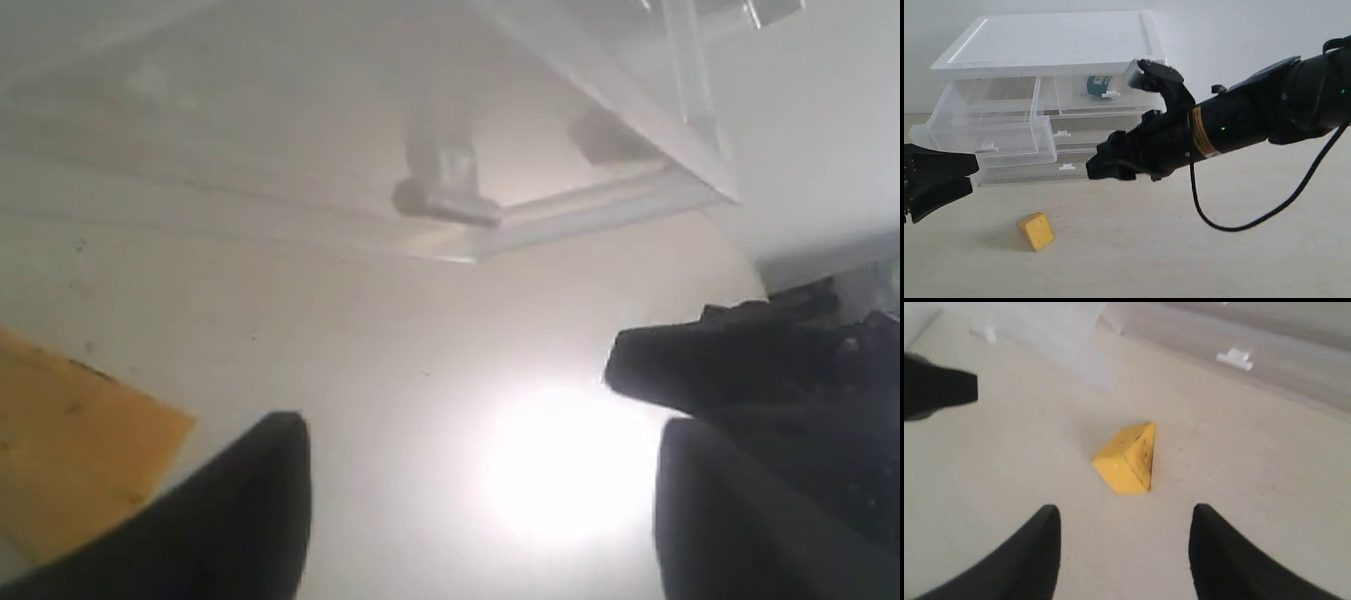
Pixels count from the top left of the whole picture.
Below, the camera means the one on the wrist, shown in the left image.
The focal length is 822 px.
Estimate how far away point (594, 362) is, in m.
0.722
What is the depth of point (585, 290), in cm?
77.2
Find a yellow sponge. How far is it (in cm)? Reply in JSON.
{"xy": [67, 440], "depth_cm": 21.3}
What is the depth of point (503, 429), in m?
0.521
